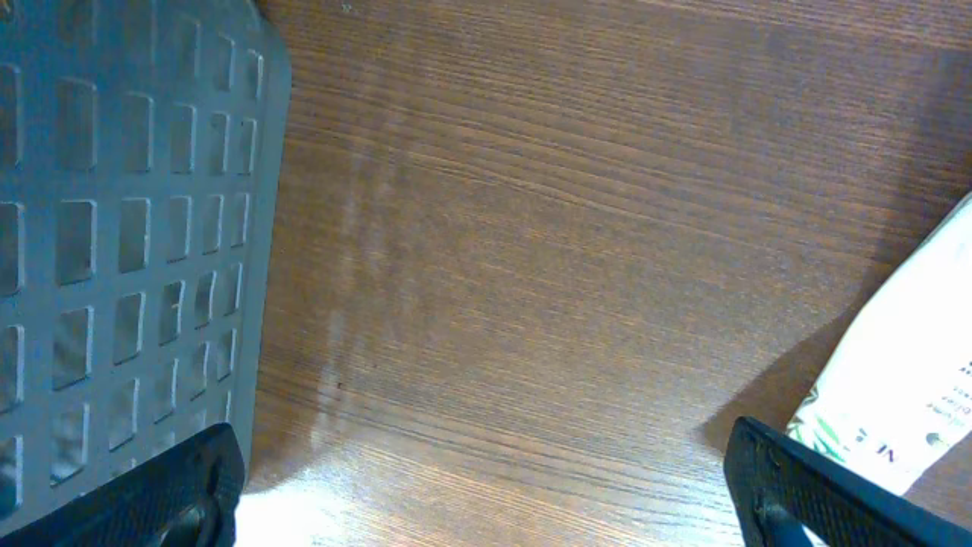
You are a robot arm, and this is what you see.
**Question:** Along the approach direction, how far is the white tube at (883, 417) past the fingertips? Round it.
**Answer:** Still 5 inches.

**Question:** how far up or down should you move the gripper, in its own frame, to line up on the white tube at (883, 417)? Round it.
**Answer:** Shift 4 inches down.

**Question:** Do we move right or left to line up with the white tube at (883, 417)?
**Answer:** Right!

